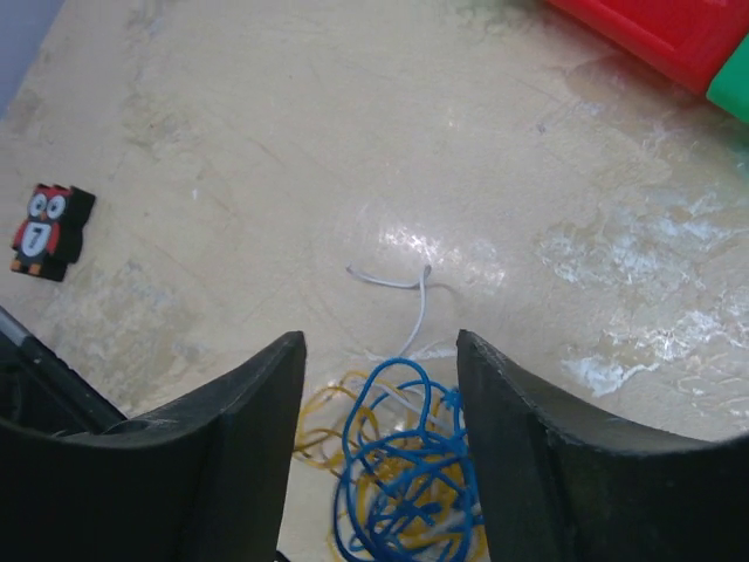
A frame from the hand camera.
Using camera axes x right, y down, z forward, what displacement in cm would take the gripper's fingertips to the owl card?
(-23.6, -5.0, 17.2)
